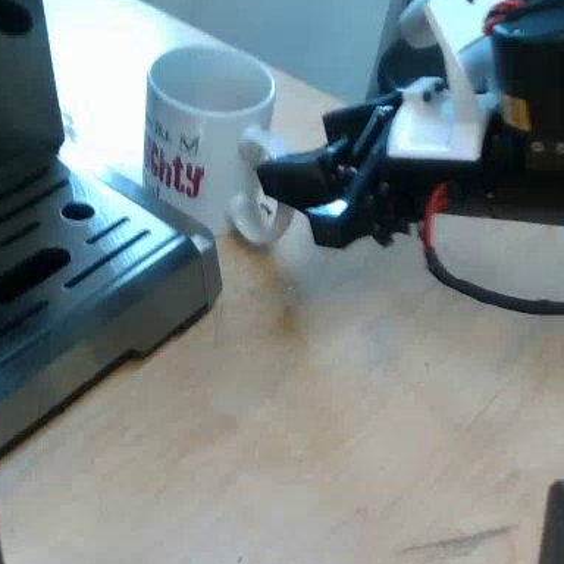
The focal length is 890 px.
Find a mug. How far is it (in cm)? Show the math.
Position in the image: (212, 93)
Opposite edges: (216, 233), (225, 47)
Span in the image = sqrt((225 - 216)^2 + (233 - 47)^2) = 186 px
Actual span: about 12.0 cm
Distance = focal length * actual span / span in the image = 890 * 12.0 / 186 = 57.4 cm
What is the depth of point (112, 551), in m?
0.424
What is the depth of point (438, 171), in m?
0.429
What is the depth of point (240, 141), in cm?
53.7
